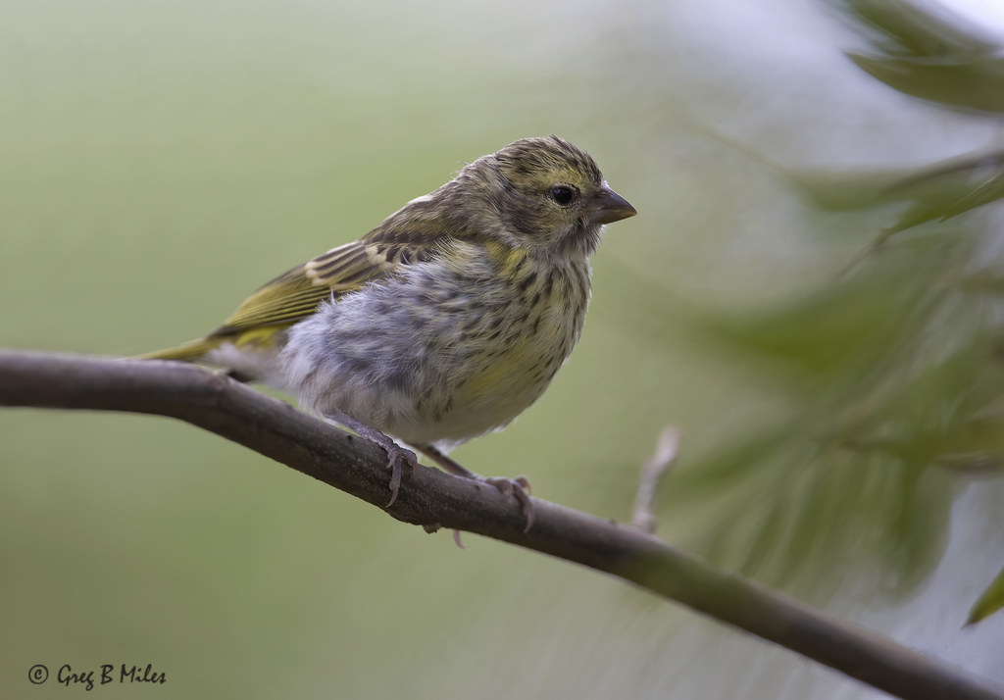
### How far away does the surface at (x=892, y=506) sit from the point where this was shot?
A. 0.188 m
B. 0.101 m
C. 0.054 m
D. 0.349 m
A.

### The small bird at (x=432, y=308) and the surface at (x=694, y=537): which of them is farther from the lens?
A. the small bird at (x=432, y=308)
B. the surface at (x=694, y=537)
A.

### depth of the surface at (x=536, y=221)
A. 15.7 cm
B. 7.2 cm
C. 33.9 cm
C.

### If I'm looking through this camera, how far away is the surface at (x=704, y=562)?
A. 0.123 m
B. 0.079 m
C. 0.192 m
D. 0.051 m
C.

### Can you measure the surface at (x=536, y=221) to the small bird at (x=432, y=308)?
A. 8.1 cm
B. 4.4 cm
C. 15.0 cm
B.

